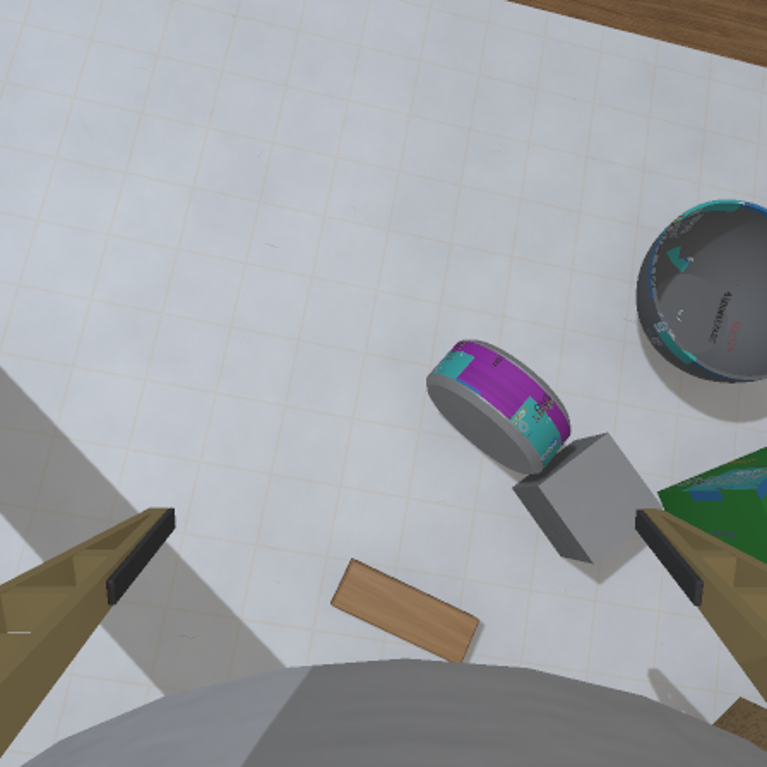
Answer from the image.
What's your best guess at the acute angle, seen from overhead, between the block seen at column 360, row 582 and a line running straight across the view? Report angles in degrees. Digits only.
26
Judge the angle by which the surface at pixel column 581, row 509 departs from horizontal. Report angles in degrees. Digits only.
0
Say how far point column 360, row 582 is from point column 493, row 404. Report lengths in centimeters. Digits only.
13.3
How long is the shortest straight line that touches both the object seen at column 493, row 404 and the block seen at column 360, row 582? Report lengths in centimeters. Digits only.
8.8
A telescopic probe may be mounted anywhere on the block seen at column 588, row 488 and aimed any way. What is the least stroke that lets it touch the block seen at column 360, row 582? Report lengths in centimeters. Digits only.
6.6
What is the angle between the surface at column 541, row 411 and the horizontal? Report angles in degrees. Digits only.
21
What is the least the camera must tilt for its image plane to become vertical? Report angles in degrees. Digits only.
79
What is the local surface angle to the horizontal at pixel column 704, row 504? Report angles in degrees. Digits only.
90
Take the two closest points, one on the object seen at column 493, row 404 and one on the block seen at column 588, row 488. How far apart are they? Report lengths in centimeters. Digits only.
0.4
